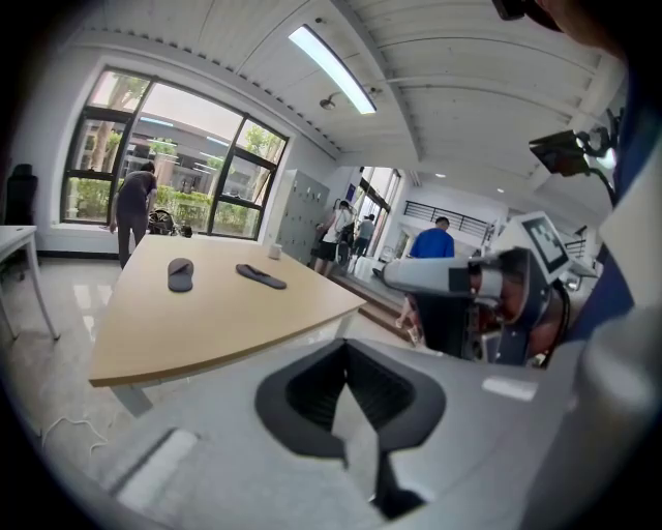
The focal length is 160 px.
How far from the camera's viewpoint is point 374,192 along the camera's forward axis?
514.9 centimetres

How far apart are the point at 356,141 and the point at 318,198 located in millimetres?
1358

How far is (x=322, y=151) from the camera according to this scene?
2.93m

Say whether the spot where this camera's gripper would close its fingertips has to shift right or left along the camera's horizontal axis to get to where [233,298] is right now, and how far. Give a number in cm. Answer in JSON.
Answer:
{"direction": "left", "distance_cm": 35.4}

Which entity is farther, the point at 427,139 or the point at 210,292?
the point at 427,139

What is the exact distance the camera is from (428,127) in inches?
59.75

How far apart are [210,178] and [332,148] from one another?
247.7 cm

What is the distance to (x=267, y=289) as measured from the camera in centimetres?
60.4

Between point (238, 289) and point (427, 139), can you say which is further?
point (427, 139)

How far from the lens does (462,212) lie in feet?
16.66

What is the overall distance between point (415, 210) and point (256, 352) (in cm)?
710.7

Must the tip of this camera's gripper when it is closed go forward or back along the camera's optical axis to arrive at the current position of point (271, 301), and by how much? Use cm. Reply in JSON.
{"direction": "forward", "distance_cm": 42.2}

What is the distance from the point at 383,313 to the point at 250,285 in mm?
2050

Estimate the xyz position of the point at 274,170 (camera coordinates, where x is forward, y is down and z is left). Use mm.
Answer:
(2621, -1749, 1178)

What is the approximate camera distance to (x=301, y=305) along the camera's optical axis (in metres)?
0.57

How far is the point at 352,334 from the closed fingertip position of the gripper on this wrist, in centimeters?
174.2

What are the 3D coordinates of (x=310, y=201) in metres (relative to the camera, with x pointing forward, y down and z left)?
(2.749, -1.111, 0.466)

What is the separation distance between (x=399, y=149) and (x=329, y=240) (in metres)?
2.09

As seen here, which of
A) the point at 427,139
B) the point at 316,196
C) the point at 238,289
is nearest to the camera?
the point at 238,289

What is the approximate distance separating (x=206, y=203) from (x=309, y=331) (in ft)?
9.30

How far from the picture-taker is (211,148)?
1.72 m

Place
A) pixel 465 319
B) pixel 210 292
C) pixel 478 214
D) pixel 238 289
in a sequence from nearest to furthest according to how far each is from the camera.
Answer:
pixel 465 319 → pixel 210 292 → pixel 238 289 → pixel 478 214

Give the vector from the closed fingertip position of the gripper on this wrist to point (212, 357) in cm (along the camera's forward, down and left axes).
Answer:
(13.0, 14.7, 26.3)

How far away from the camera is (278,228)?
2483 mm

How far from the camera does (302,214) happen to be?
272.5 cm

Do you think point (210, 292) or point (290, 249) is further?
point (290, 249)

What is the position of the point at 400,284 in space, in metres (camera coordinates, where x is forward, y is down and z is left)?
(0.117, 0.018, -0.051)
